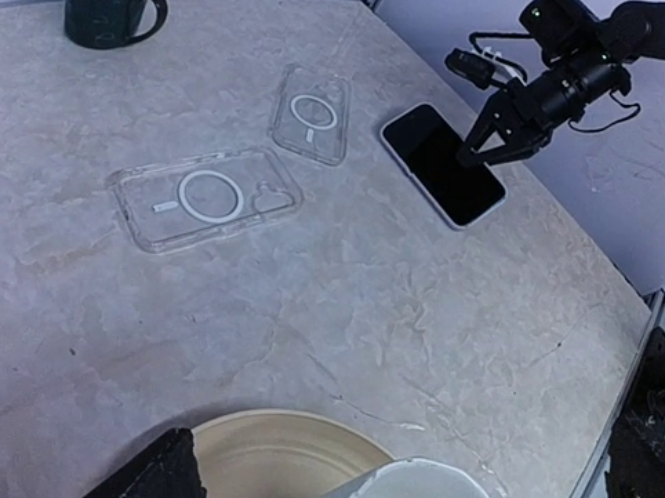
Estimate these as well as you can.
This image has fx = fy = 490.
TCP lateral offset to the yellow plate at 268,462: left 78 mm
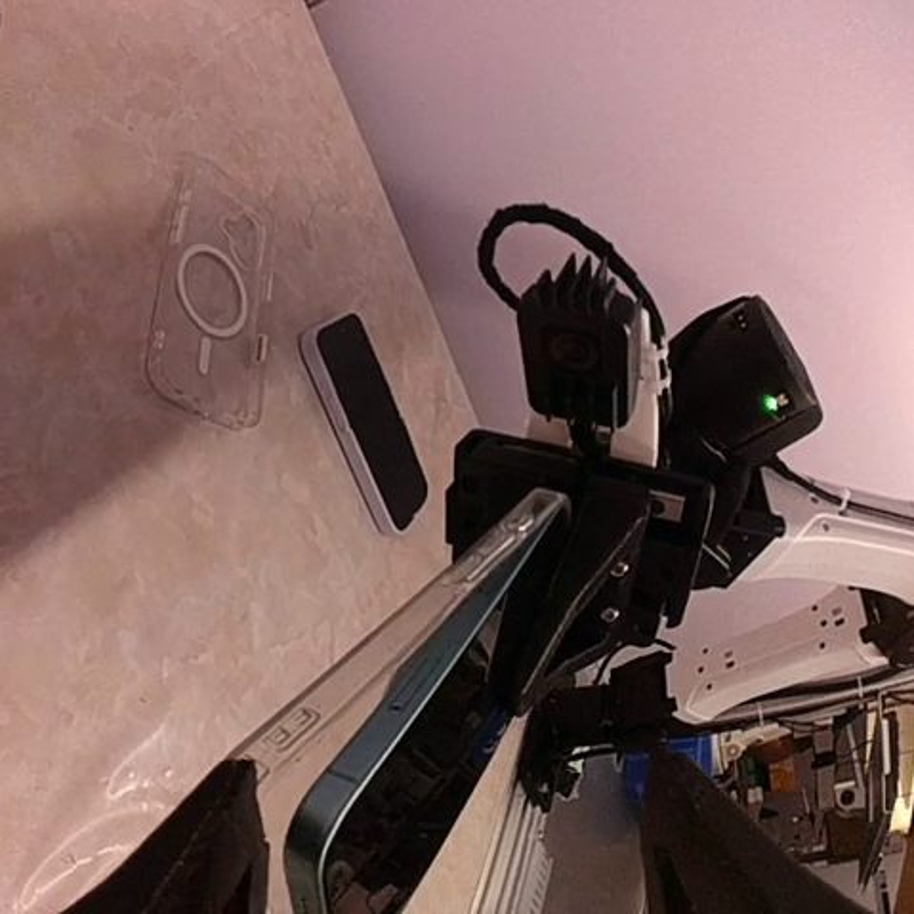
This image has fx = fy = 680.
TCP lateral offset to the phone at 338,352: left 69 mm
